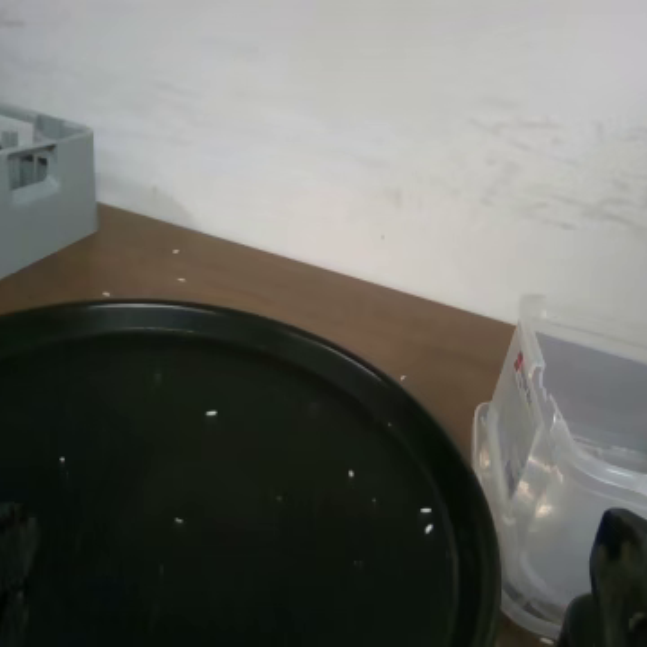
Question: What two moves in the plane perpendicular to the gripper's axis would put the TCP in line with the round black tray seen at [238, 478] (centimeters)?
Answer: 4.3 centimeters left, 15.0 centimeters down

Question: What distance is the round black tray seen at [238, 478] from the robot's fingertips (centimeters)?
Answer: 25.1 centimeters

